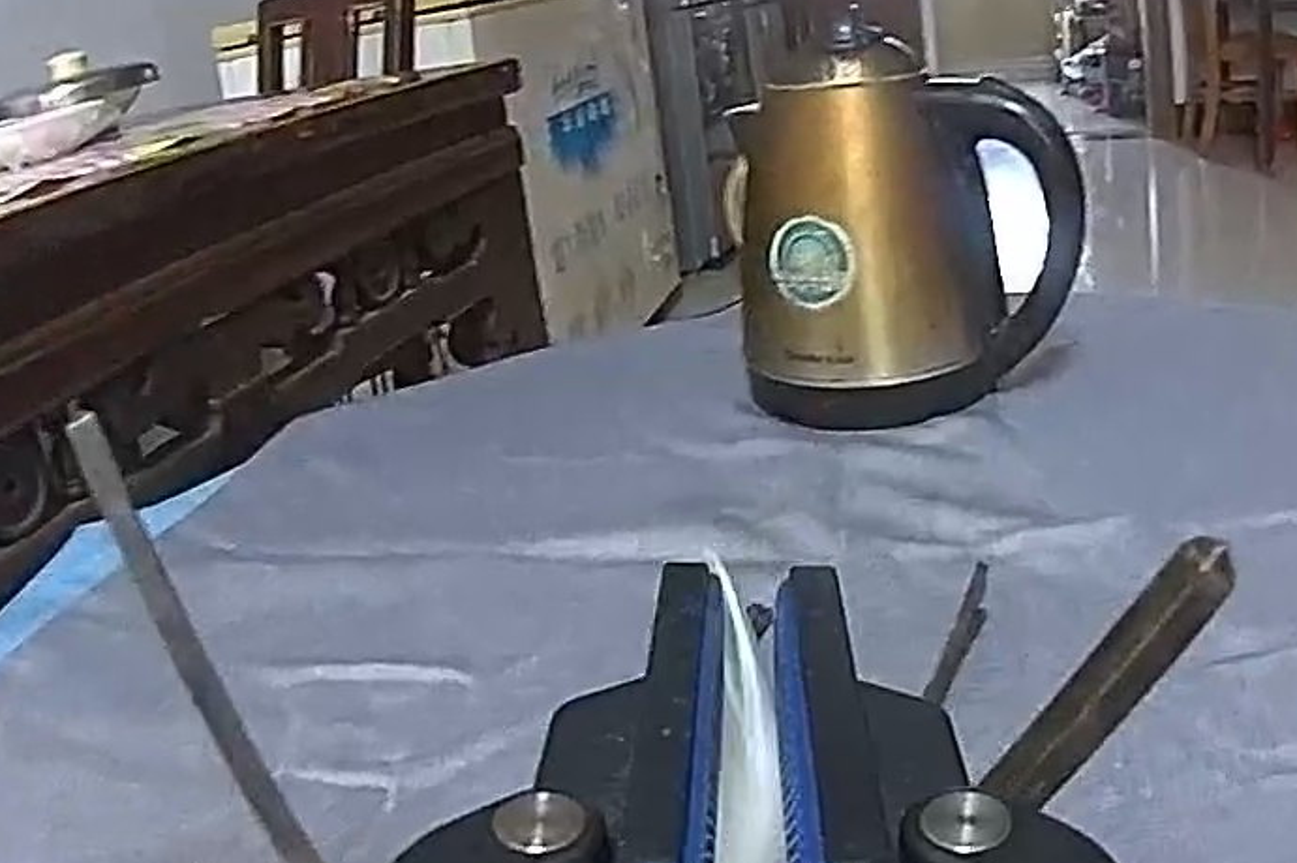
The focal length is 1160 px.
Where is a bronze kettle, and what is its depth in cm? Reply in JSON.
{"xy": [883, 265], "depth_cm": 64.0}
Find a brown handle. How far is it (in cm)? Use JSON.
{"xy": [1130, 657], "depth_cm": 11.2}
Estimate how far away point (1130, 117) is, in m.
4.756
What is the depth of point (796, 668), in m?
0.102
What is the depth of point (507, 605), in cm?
51.1
